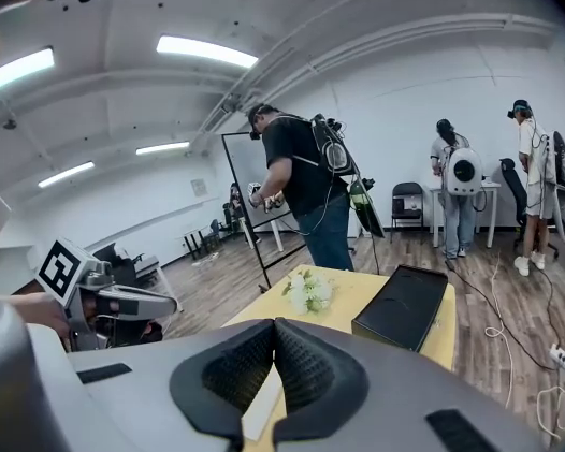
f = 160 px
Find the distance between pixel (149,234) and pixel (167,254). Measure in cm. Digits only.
82.1
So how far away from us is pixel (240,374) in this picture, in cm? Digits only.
6.3
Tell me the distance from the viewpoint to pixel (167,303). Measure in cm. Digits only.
16.4
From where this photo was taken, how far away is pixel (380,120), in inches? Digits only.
89.5
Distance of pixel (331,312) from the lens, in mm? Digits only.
442
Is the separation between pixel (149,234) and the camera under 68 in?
no
